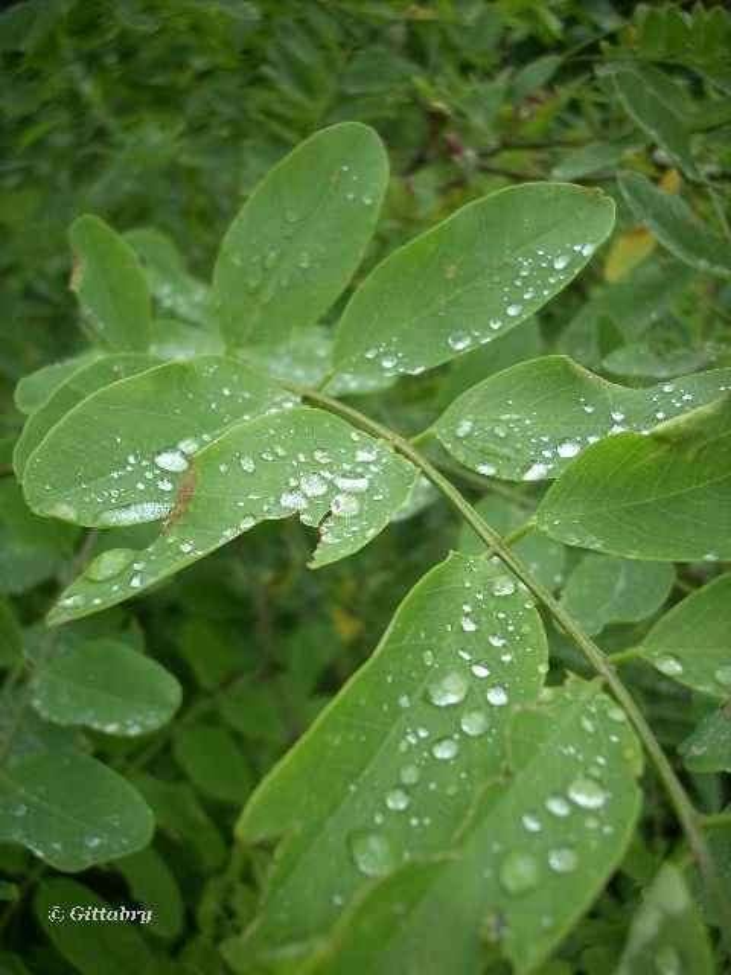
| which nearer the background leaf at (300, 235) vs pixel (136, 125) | the background leaf at (300, 235) |
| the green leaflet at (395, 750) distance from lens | 0.129m |
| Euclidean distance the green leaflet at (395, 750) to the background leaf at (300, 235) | 0.075m |
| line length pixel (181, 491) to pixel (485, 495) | 0.086m |
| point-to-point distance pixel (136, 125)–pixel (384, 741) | 0.144m |
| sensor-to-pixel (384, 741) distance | 0.130m |
